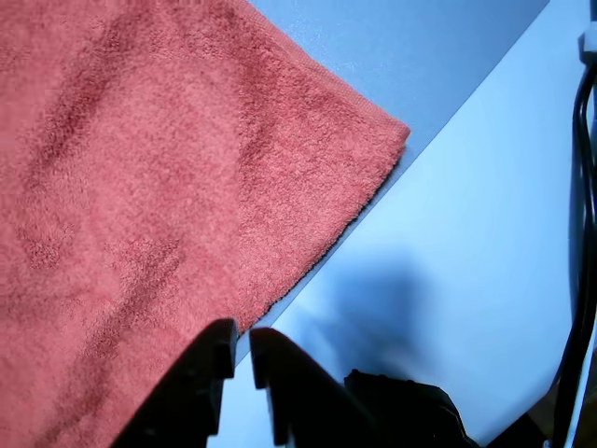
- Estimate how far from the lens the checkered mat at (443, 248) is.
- I can't find the checkered mat in this picture.
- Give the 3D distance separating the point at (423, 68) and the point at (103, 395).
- About 16.8 centimetres, straight-line.
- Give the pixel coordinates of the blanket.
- (140, 168)
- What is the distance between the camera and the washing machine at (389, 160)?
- This photo doesn't show any washing machine.
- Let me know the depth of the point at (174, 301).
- Roughly 21.9 centimetres from the viewpoint.
